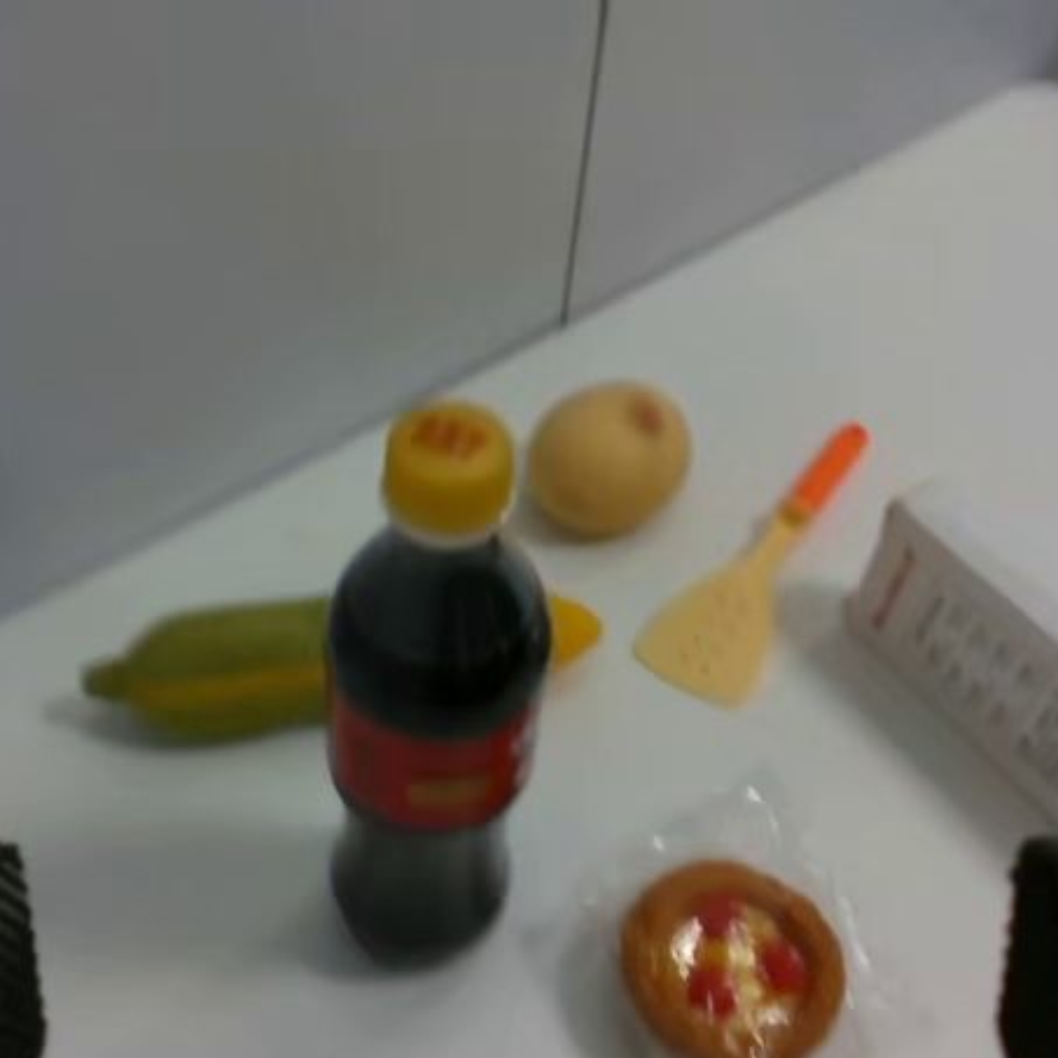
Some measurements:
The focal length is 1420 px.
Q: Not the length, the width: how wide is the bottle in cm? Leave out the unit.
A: 5.4
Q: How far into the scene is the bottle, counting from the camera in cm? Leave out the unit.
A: 34.1
